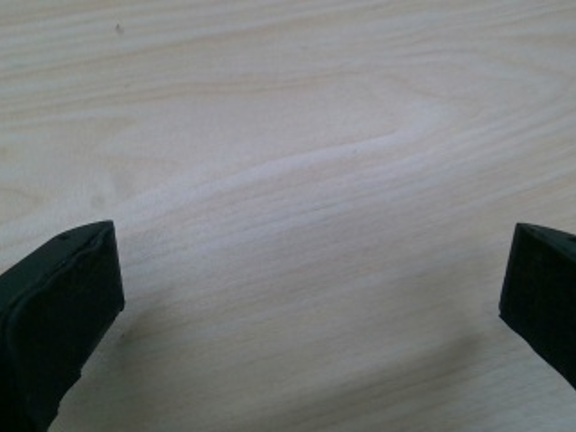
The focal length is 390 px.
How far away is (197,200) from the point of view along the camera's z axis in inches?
4.54

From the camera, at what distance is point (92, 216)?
0.112m

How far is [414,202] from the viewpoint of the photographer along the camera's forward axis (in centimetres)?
11.9

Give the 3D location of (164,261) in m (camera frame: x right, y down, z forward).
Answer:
(-0.034, 0.013, 0.107)

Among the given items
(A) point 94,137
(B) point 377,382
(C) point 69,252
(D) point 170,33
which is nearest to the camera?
(C) point 69,252

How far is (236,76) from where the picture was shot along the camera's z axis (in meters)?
0.136

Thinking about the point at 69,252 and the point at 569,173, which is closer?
the point at 69,252

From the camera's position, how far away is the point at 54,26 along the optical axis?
0.467 feet

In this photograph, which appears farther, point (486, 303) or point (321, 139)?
point (321, 139)

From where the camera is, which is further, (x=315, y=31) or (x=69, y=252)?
(x=315, y=31)

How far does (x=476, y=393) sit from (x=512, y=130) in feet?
0.282

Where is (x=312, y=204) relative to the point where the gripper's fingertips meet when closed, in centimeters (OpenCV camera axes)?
(0.1, -1.1, 0.3)

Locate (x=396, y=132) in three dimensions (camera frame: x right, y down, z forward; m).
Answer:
(0.036, -0.028, 0.130)

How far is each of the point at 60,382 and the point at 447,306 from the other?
3.59 inches

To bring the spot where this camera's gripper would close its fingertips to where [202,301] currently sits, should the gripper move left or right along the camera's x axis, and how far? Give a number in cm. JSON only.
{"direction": "left", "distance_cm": 2.8}

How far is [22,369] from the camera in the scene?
0.057 meters

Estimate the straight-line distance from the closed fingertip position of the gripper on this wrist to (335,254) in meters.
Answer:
0.009

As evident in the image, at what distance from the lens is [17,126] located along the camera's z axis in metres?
0.123

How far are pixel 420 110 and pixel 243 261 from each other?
3.13 inches

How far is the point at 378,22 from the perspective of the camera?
15.3 cm

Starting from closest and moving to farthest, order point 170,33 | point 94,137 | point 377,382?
point 377,382 < point 94,137 < point 170,33

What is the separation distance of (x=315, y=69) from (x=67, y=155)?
0.088 metres

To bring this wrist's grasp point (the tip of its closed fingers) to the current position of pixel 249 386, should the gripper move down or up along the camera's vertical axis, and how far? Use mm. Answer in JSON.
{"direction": "down", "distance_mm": 34}

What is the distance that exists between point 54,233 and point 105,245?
0.136 ft

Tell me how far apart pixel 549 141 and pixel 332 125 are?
0.239 feet

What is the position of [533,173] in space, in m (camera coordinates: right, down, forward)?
(0.078, -0.013, 0.126)

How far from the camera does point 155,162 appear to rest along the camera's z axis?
0.120 m
